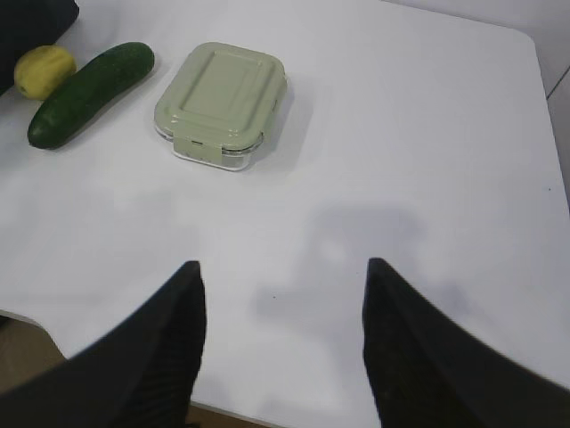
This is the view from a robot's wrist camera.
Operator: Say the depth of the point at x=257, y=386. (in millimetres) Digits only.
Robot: 323
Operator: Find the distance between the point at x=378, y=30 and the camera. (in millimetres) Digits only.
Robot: 602
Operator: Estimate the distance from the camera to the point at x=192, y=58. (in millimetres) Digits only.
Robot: 445
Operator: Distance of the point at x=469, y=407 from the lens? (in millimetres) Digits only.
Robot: 59
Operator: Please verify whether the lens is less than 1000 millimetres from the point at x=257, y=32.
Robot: Yep.
